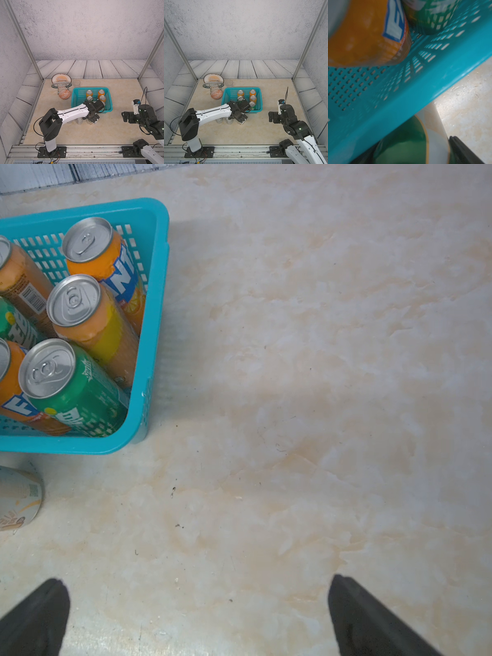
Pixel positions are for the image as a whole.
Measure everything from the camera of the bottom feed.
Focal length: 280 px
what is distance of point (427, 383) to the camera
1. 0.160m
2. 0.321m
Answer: 2
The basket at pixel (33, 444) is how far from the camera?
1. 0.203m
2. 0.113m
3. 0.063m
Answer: 1
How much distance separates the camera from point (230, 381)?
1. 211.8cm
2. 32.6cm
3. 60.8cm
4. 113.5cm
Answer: 2
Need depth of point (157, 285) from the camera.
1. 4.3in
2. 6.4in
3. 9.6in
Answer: 3
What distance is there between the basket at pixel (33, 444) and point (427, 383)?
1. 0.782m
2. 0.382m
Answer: 2
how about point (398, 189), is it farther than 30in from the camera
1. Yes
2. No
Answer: 2
